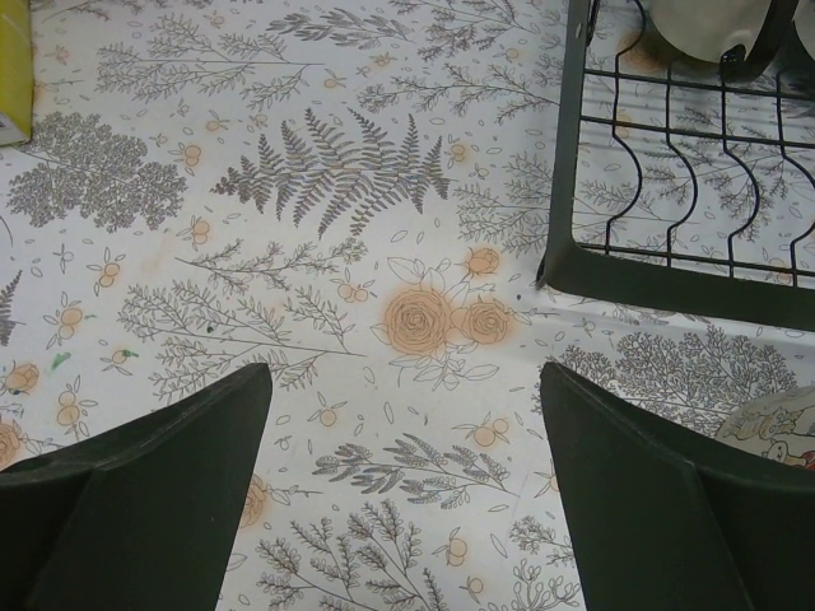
### To set a cup down right next to the yellow Curaprox box seen at (9, 130), which side of the image should it go on, left or right?
left

### If you pull the yellow Curaprox box seen at (9, 130) toward the centre of the photo, on which side of it are you, right or left?
right

